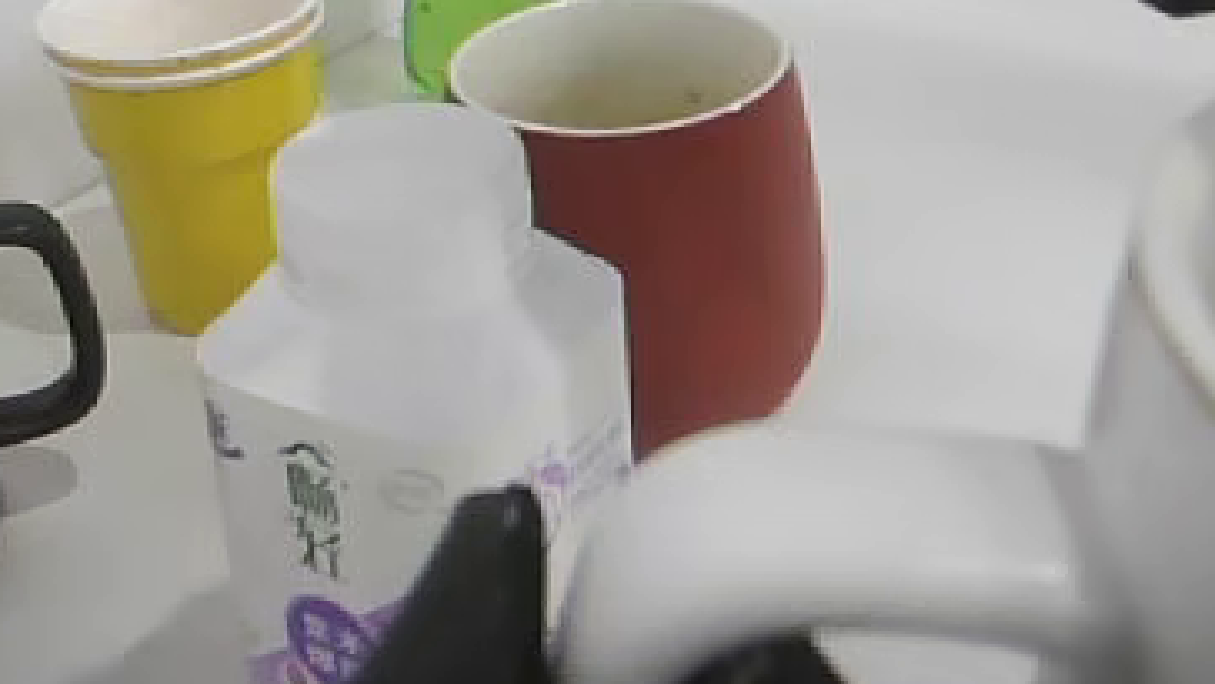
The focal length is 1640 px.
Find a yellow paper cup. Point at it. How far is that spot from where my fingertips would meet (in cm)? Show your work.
Where the fingertips would meet: at (588, 653), depth: about 12.0 cm
Yellow paper cup: at (185, 125), depth: about 40.2 cm
Ahead = object depth - fingertip depth = 40.2 - 12.0 = 28.2 cm
Right of the fingertips: about -9.2 cm
Down from the fingertips: about -4.6 cm
Total distance = sqrt(ahead^2 + right^2 + down^2) = sqrt(28.2^2 + (-9.2)^2 + (-4.6)^2) = 30.0 cm
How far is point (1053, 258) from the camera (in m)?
0.431
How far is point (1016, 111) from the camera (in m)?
0.510
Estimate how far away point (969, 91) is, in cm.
52.5
